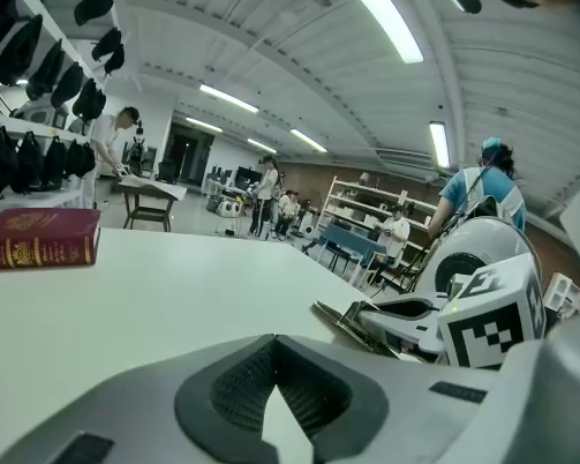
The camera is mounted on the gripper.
- depth gap the point at (114,202) vs the point at (377,305): 90 in
- front-most of the point at (290,179), the point at (208,268): the point at (208,268)
- closer one (the point at (284,95), the point at (383,329)): the point at (383,329)
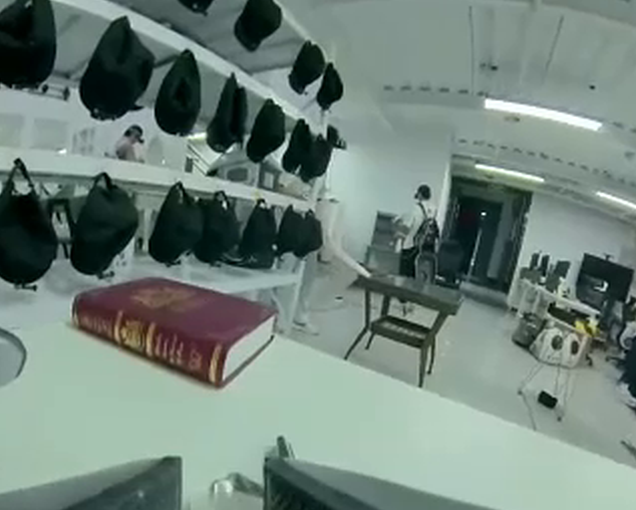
- depth gap the point at (324,338) vs the point at (374,328): 19 in
- front-most of the point at (466,450), the point at (165,280): the point at (466,450)
- closer one (the point at (396,470), the point at (462,103)): the point at (396,470)
